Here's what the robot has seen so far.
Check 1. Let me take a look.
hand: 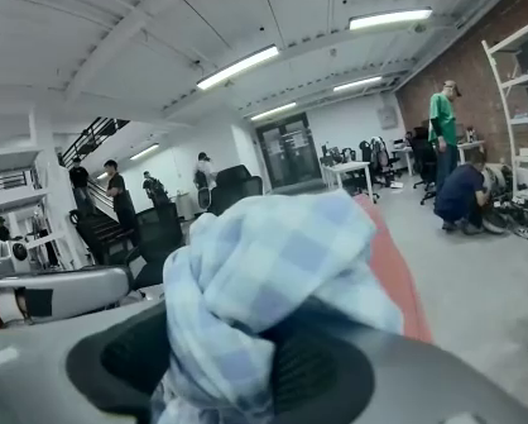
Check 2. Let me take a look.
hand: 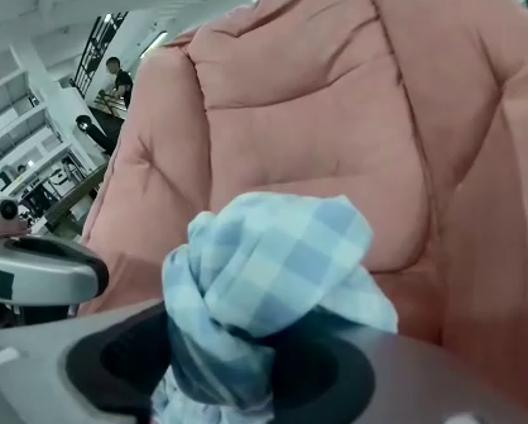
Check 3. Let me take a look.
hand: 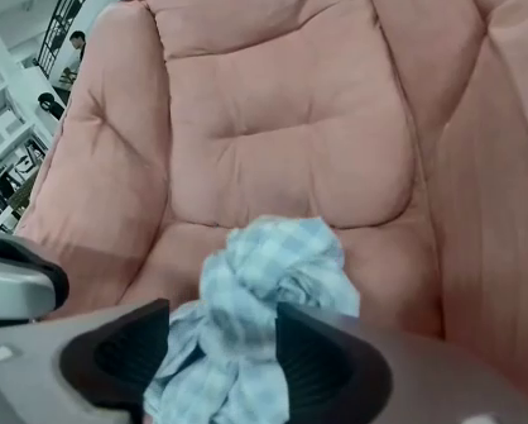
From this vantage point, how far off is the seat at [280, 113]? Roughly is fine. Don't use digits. twenty-six centimetres
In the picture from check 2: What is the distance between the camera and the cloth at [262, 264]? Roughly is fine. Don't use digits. seven centimetres
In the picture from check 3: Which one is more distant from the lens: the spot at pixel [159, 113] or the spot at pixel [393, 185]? the spot at pixel [159, 113]
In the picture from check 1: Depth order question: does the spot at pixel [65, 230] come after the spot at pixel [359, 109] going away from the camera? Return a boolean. false
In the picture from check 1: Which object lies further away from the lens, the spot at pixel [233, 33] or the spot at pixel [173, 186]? the spot at pixel [173, 186]
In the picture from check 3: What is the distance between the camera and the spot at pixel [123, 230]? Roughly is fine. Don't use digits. twenty-one centimetres
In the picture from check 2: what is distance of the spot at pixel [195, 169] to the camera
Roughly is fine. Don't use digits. thirty-four centimetres
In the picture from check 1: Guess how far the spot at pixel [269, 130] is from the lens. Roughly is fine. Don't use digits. four hundred ninety-one centimetres
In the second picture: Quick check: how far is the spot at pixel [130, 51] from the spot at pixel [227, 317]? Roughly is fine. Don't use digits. five hundred ninety centimetres
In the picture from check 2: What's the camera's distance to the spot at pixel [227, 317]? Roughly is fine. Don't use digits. seven centimetres
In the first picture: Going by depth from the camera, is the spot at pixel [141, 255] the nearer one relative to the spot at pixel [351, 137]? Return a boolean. true
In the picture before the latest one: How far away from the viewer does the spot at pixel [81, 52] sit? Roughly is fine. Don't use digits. two hundred seventy-one centimetres
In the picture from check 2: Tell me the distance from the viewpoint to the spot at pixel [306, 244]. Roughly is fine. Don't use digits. seven centimetres
